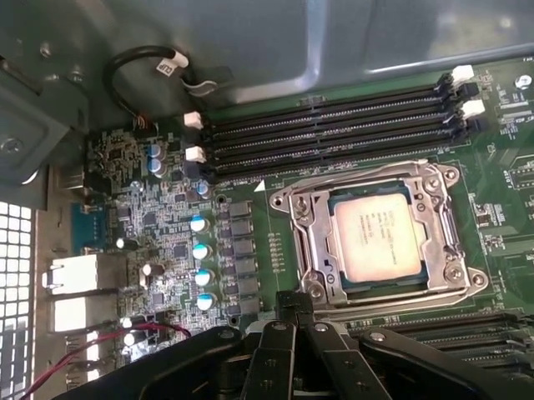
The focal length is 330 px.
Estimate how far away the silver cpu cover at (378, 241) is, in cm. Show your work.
True size ≈ 7.4 cm
Opposite edges: (366, 170), (391, 311)
Size in pixels = √((391 - 366)² + (311 - 170)²) = 143 px
Depth = focal length · true size / size in pixels = 330 · 7.4 / 143 = 17.1 cm
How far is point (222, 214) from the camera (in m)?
0.185
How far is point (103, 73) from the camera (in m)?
0.150
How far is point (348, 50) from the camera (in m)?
0.164
